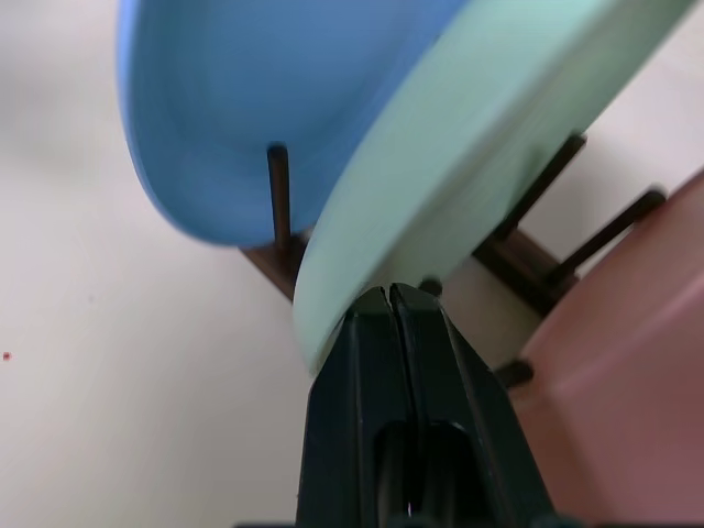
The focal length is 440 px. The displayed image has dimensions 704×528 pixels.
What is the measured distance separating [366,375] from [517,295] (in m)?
0.208

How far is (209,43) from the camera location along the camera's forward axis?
0.133 m

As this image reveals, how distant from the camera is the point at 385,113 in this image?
0.080m

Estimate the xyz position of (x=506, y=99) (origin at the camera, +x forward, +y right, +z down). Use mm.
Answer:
(69, 26, -26)

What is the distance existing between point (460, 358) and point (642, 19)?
14.6cm

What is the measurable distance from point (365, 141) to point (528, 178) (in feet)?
0.408

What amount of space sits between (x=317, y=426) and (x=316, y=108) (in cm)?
15.7

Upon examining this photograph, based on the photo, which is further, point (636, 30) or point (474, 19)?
point (636, 30)

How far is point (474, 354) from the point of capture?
7.2 centimetres

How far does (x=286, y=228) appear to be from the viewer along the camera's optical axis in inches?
7.67

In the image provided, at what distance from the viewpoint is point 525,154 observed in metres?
0.167

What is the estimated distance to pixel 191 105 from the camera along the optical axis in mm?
140

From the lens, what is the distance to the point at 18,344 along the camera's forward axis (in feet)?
0.688

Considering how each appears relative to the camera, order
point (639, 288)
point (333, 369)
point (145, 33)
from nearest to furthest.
point (333, 369), point (145, 33), point (639, 288)

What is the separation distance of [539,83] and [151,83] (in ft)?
0.315

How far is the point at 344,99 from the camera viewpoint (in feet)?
0.650

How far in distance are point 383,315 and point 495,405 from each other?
0.93 inches

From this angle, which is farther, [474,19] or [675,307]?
[675,307]

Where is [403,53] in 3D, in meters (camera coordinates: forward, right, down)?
(0.197, 0.026, -0.097)

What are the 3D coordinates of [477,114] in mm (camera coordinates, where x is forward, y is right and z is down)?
(71, 22, -25)

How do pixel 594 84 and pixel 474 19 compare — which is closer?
pixel 474 19

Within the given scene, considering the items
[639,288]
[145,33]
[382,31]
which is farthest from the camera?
[382,31]

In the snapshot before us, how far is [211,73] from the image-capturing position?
0.140 meters
